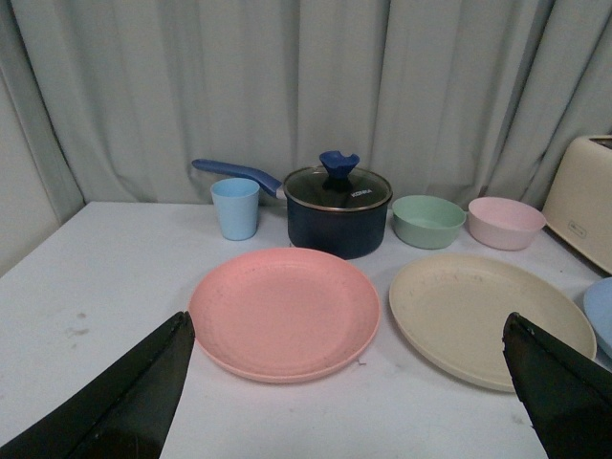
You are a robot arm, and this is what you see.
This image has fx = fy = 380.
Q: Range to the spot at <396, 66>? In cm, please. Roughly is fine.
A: 56 centimetres
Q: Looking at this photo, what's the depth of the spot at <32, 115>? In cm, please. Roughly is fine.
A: 58 centimetres
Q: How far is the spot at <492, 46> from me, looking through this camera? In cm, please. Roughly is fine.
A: 56 centimetres
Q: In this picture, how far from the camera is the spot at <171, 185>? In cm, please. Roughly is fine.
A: 69 centimetres
